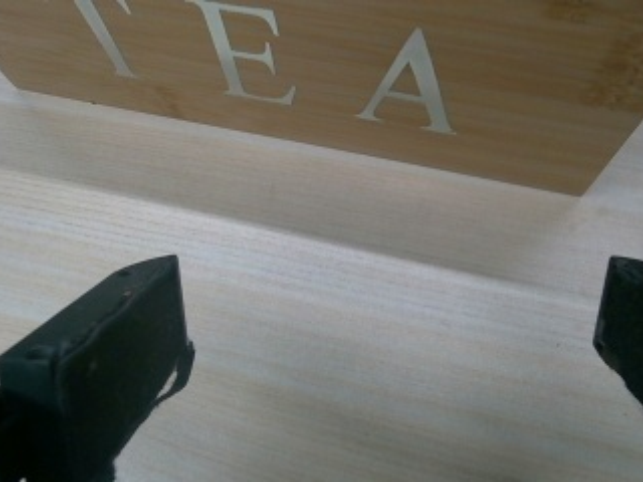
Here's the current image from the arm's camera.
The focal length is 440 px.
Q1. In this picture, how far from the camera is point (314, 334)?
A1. The camera is 13.0 cm from point (314, 334).

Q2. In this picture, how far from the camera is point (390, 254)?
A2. The camera is 14.0 cm from point (390, 254).

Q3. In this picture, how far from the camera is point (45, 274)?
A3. The camera is 14.8 cm from point (45, 274).

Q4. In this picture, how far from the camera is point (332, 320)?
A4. The camera is 13.2 cm from point (332, 320).

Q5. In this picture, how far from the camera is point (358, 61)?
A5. The camera is 12.5 cm from point (358, 61).

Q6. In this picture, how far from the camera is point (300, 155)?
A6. The camera is 16.3 cm from point (300, 155).

